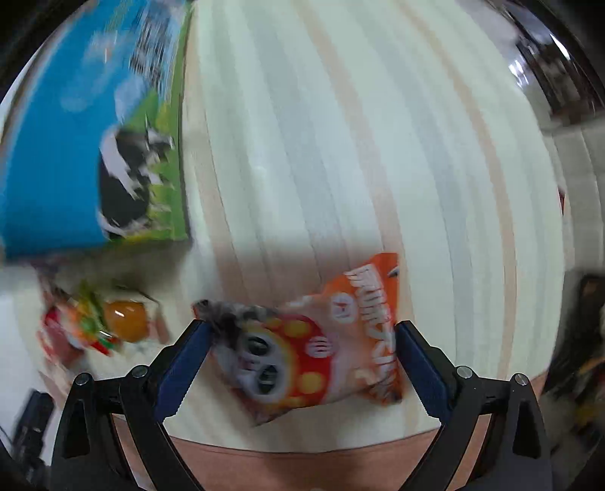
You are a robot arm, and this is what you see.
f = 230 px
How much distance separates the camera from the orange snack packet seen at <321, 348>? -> That's 9.1cm.
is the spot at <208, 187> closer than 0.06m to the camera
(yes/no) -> no
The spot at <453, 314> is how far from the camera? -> 11.3cm.
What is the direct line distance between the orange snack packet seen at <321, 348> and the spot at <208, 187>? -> They're about 10.4cm apart.
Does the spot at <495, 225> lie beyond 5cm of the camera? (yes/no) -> yes
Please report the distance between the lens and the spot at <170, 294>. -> It's roughly 13.6cm from the lens.
